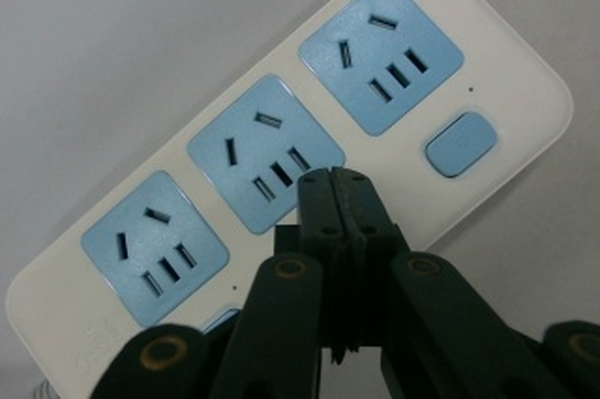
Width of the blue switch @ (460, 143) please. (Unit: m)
I'd say 0.012 m.
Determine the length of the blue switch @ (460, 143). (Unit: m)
About 0.018 m.
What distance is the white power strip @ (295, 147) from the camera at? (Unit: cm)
Around 11.4 cm.
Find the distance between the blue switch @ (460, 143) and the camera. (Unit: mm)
Depth: 108 mm.
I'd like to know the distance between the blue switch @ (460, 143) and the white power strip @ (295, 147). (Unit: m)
Looks like 0.044 m.
